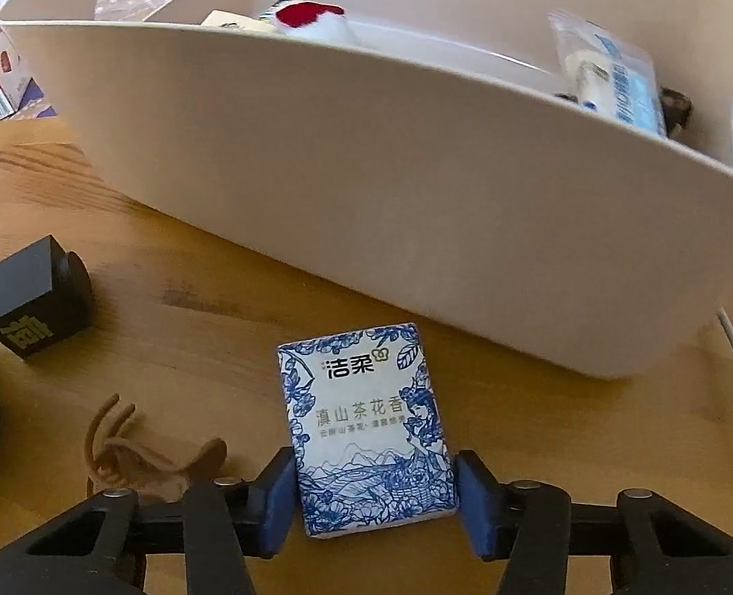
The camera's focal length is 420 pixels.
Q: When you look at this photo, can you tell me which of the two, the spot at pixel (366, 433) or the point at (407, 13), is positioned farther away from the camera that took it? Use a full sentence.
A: Comparing how far the spot at pixel (366, 433) and the point at (407, 13) are from the camera, the farther is the point at (407, 13).
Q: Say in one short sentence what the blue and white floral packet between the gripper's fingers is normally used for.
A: It holds paper tissues for wiping the nose, face or hands.
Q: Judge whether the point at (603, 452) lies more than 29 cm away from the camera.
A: no
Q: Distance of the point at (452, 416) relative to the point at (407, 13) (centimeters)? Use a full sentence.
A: The real-world distance between the point at (407, 13) and the point at (452, 416) is approximately 24.9 cm.
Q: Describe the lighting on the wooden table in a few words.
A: Soft, fairly dim indoor light.
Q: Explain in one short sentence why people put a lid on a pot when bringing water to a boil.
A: The lid traps heat, so the water boils faster.
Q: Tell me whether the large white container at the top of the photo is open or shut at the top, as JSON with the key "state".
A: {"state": "open"}
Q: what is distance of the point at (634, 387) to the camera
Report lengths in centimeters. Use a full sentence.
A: The point at (634, 387) lies at roughly 15.3 cm from the camera.
